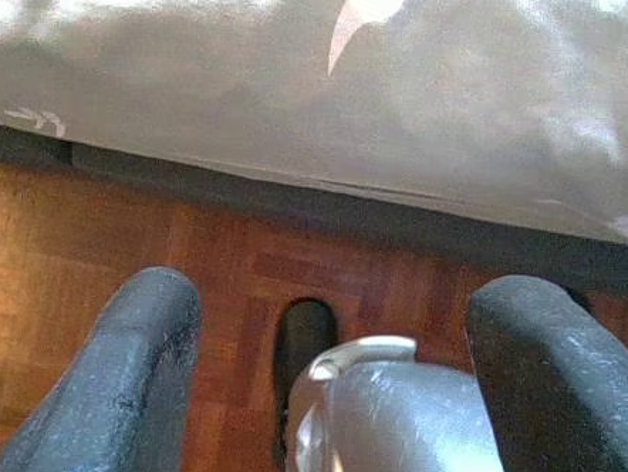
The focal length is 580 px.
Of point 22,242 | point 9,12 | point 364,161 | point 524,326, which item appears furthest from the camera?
point 22,242

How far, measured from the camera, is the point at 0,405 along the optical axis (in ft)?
2.20

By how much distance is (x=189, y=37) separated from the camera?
0.21 metres

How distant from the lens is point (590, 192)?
25.7 centimetres

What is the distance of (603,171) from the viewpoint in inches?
9.54

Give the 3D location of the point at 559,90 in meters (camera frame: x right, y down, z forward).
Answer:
(0.088, -0.052, 0.214)

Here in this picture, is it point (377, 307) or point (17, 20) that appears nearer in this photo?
point (17, 20)

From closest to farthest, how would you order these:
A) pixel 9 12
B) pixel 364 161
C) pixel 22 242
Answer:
pixel 9 12, pixel 364 161, pixel 22 242

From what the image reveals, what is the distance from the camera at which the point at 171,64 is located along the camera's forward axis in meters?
0.22

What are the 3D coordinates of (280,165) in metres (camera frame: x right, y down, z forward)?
(-0.016, -0.032, 0.272)

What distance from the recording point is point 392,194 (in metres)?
0.28

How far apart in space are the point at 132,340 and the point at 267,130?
184 millimetres

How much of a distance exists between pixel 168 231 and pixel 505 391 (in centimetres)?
61.6

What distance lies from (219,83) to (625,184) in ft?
0.56

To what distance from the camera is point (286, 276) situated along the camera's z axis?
68.6 centimetres

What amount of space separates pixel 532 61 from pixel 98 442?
7.74 inches

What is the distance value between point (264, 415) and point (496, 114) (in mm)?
555

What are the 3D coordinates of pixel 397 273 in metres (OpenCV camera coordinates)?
(0.099, 0.045, 0.694)

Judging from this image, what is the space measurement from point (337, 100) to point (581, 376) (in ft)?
0.56

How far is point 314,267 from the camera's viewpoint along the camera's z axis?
27.06 inches

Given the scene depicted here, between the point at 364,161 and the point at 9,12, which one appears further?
the point at 364,161

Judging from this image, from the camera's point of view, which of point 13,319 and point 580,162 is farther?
point 13,319

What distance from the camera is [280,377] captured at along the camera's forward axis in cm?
65.1
